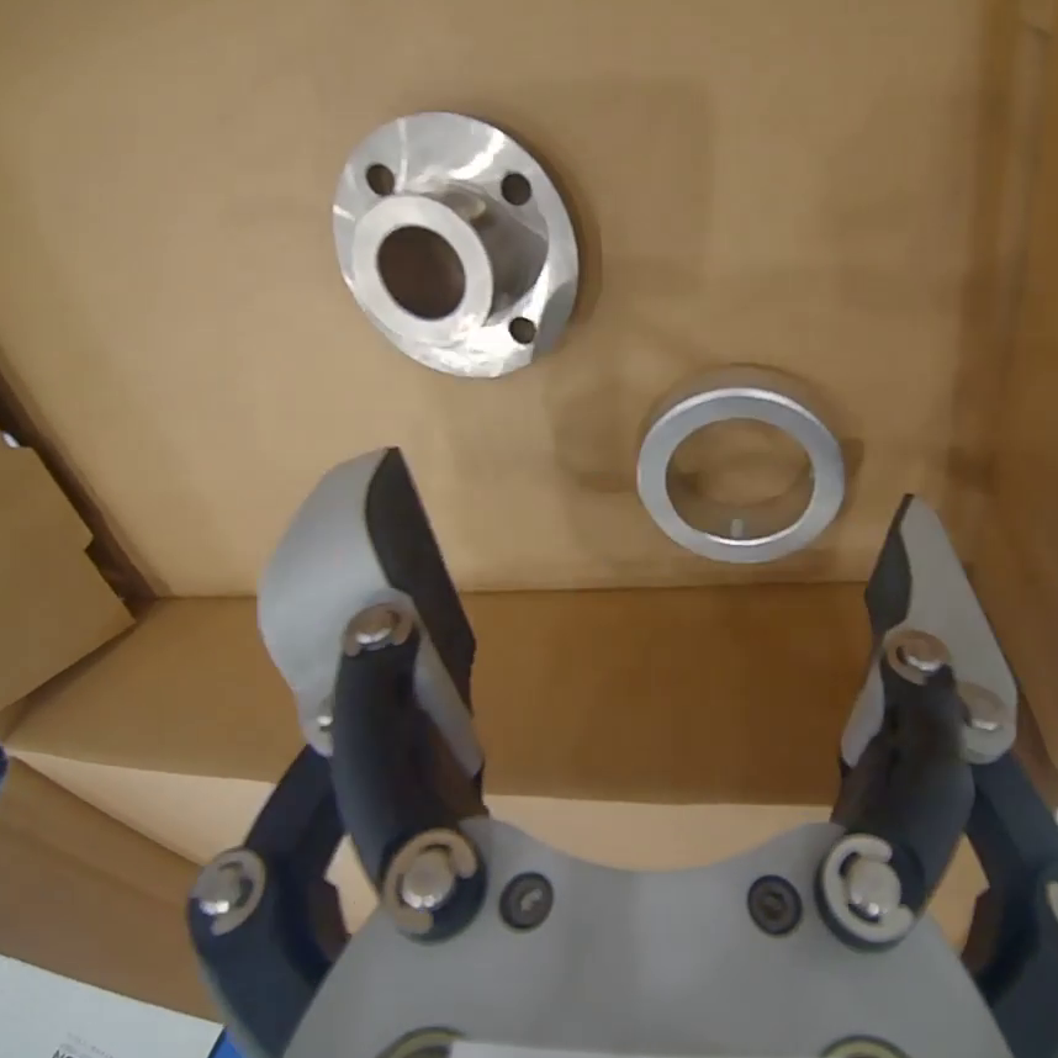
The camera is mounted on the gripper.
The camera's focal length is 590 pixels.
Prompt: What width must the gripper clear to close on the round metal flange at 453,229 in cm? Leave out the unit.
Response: 5.0

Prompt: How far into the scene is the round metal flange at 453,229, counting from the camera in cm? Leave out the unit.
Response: 11.3

